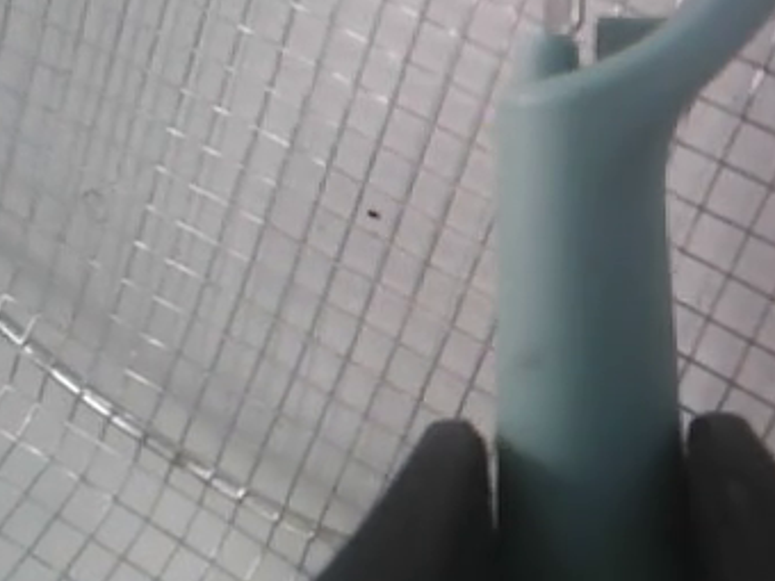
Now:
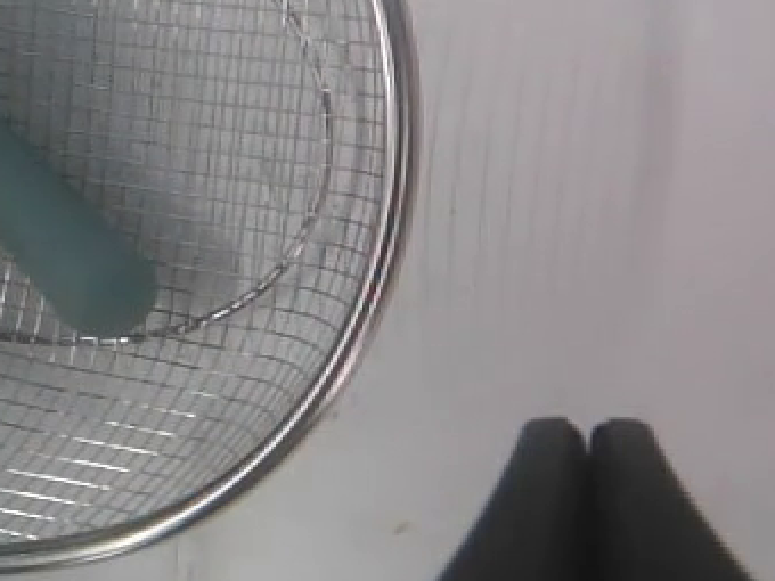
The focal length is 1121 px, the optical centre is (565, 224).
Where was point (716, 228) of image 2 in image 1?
out of view
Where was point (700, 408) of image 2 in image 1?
out of view
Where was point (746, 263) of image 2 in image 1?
out of view
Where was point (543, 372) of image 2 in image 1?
out of view
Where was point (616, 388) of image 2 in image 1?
out of view
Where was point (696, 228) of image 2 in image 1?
out of view
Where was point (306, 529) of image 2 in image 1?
out of view
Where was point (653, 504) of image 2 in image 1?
on the gripper
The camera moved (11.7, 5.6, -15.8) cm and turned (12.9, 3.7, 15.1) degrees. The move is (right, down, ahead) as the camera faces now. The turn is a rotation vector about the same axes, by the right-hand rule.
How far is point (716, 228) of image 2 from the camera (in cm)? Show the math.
Match in image 1: out of view, so can't triangulate
Depth by eye: about 26.3 cm
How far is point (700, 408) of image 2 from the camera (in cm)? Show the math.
Match in image 1: out of view, so can't triangulate
Depth by eye: about 26.5 cm
